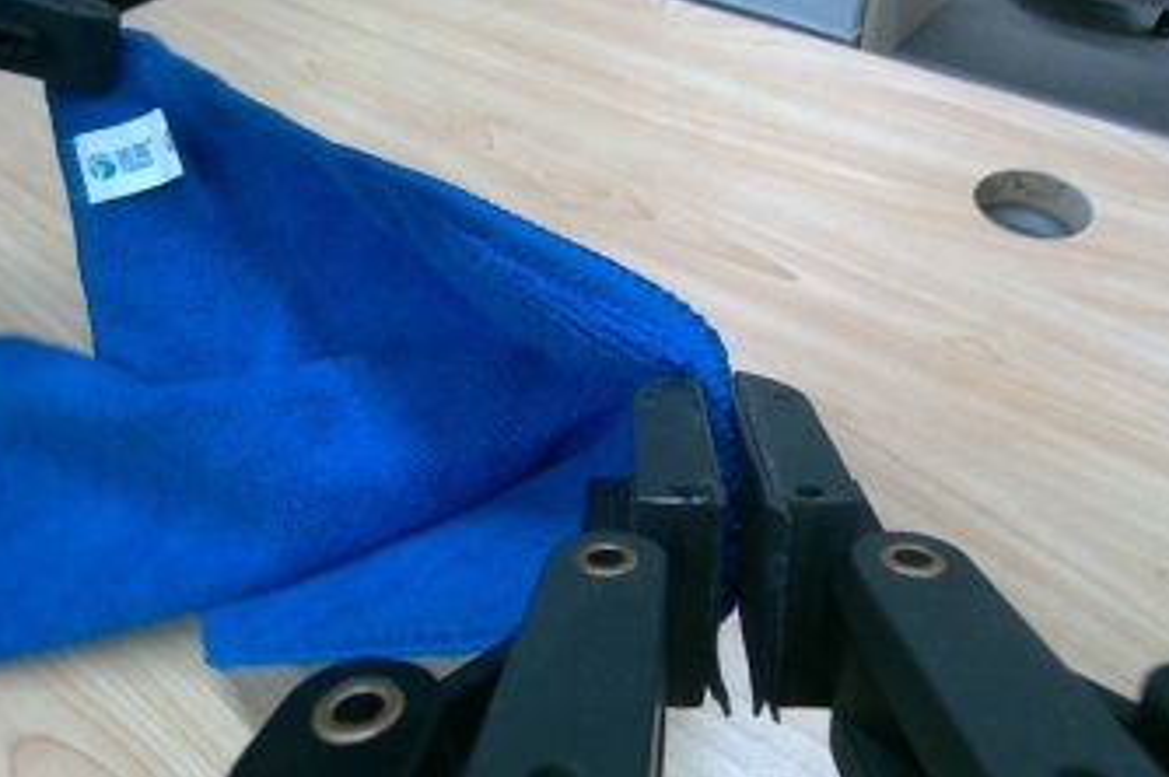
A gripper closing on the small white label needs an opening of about 0.021 meters.
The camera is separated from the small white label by 0.233 meters.
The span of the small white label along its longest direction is 0.029 meters.
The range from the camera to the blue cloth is 0.227 meters.
